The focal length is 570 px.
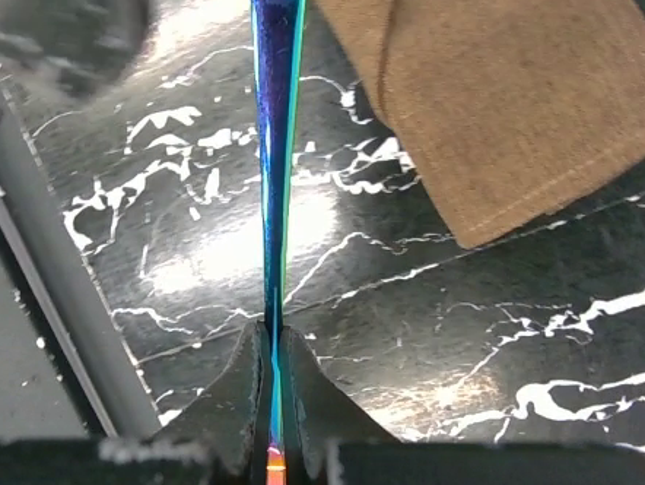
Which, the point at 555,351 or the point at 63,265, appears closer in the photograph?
the point at 555,351

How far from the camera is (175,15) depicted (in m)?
0.25

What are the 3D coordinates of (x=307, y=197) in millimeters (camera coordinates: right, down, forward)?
(-7, -20, 255)

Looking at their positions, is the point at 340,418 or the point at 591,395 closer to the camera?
the point at 340,418

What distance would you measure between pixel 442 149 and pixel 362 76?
4.2 centimetres

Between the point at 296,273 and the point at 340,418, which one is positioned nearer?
the point at 340,418

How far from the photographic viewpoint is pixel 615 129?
0.656ft

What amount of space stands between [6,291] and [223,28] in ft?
0.57

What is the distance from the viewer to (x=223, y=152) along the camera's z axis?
256 millimetres

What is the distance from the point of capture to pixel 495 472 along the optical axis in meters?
0.03

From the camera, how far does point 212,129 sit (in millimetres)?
254

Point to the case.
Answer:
(496,66)

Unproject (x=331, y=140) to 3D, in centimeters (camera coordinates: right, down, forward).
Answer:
(0.4, -4.4, 24.9)

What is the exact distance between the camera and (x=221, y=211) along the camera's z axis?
262 mm

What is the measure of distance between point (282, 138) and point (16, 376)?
9.85 inches

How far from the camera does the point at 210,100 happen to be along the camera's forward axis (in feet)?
0.83

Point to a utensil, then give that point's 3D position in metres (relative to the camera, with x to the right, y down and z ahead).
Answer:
[277, 124], at (-0.009, -0.024, 0.118)

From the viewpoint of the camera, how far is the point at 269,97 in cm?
11.6

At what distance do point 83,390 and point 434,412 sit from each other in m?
0.18
